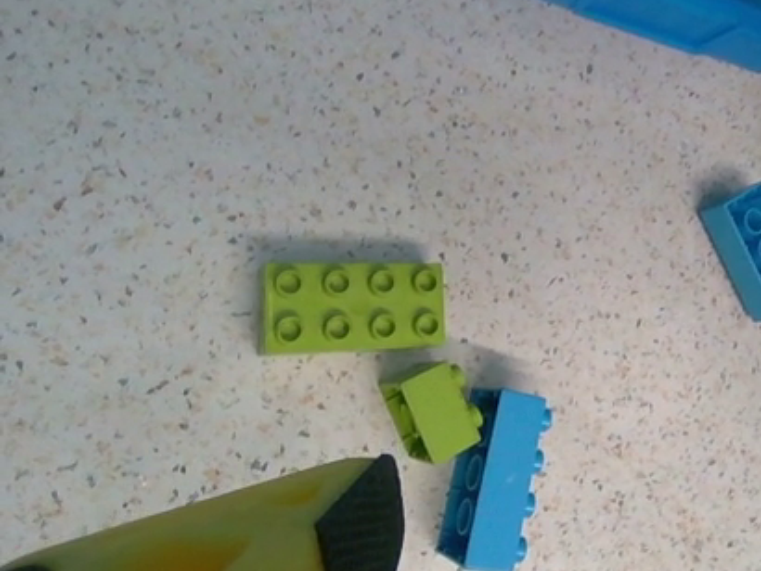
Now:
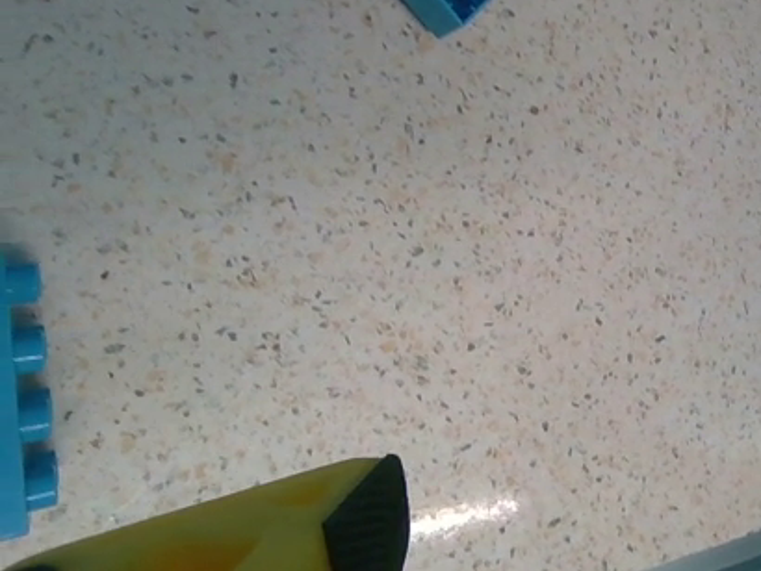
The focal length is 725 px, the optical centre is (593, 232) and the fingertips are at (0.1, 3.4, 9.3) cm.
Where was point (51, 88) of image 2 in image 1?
[555, 307]
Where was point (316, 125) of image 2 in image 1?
[674, 361]
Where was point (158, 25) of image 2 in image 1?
[611, 282]
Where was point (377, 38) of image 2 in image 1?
[717, 313]
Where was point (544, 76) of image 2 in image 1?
out of view
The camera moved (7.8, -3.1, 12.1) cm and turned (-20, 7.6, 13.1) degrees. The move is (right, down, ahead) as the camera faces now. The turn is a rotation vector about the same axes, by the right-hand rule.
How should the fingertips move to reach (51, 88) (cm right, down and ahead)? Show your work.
Match in image 1: (555, 307)
Lens distortion: small
With the camera's turn undone = (555, 307) rotated by (20, -7.6, -13.1) degrees = (444, 70)
Disparity in x = 444 - 51 = 393 px
Pixels from centre = 444 - 593 = -149 px
Depth = (focal length · move right - pixels from centre · move ahead) / disparity = (725 · 7.8 - (-149) · 12.1) / 393 = (5655 - (-1802.9)) / 393 = 7457.9 / 393 = 19.0 cm
Right of the camera ≈ -14.4 cm
Down from the camera ≈ -3.8 cm
From the fingertips = (right, down, depth) - fingertips = (-14.4, -3.8, 19.0) - (0.1, 3.4, 9.3) = (-14.5, -7.2, 9.7) cm
Between the fingers? no
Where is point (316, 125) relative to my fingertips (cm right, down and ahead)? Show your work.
Match in image 1: (674, 361)
Lens distortion: small
With the camera's turn undone = (674, 361) rotated by (20, -7.6, -13.1) degrees = (575, 96)
Disparity in x = 575 - 316 = 259 px
Pixels from centre = 575 - 593 = -18 px
Depth = (focal length · move right - pixels from centre · move ahead) / disparity = (725 · 7.8 - (-18) · 12.1) / 259 = (5655 - (-217.8)) / 259 = 5872.8 / 259 = 22.7 cm
Right of the camera = (x - centre x) · depth / focal length = (316 - 593) · 22.7 / 725 = -8.7 cm
Down from the camera = (y - centre y) · depth / focal length = (125 - 232) · 22.7 / 725 = -3.4 cm
From the fingertips = (right, down, depth) - fingertips = (-8.7, -3.4, 22.7) - (0.1, 3.4, 9.3) = (-8.8, -6.8, 13.4) cm
Between the fingers? no
